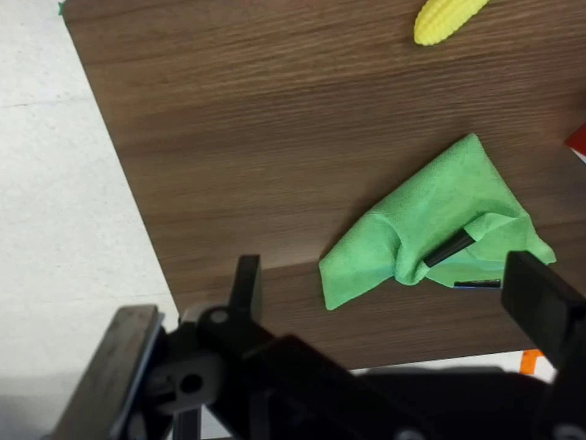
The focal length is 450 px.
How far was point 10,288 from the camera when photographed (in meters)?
1.564

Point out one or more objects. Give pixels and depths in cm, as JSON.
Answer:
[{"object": "brown table", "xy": [247, 152], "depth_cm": 45.6}, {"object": "green towel", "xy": [436, 189], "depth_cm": 43.6}]

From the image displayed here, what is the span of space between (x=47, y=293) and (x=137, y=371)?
5.531 feet

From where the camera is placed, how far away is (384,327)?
0.552 metres

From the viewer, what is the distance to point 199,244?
51.2 cm

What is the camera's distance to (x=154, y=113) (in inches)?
17.47

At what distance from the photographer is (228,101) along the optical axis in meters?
0.434

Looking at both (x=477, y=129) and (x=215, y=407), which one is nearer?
(x=215, y=407)

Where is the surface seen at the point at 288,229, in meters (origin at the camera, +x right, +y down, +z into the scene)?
(-0.005, 0.010, 0.495)

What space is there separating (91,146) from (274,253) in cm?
98.6

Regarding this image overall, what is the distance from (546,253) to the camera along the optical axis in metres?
0.464

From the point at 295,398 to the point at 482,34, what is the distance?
0.399 meters

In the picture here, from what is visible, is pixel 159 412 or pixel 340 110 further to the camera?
pixel 340 110

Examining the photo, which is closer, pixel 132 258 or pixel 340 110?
pixel 340 110

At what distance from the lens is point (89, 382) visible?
9.1 centimetres

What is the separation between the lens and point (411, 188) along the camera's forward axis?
1.439 feet

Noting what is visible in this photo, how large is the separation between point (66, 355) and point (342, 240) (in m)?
1.587

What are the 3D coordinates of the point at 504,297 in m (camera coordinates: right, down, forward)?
(0.077, 0.028, 0.159)
